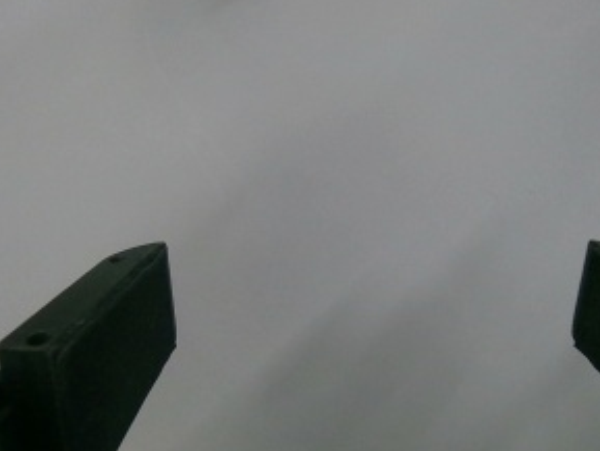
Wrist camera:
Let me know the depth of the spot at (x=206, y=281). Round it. about 6 inches
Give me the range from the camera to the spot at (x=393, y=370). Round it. about 5 inches
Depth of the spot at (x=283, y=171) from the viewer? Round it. about 7 inches
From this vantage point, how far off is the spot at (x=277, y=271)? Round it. about 6 inches
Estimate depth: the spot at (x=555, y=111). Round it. about 6 inches
